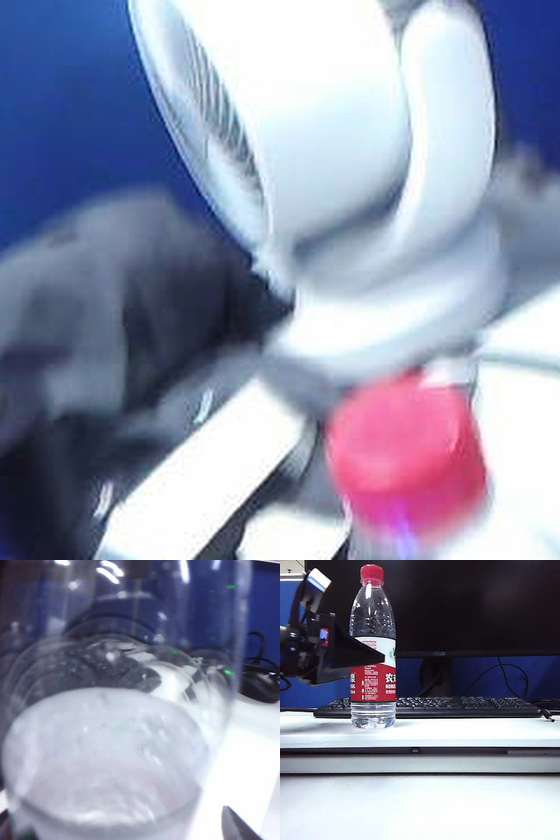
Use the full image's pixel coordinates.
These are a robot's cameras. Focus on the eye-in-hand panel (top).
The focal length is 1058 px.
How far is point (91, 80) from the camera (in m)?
0.740
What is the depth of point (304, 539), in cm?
52.6
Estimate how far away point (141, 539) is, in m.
0.265
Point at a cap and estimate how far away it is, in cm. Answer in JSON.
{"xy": [407, 453], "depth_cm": 20.1}
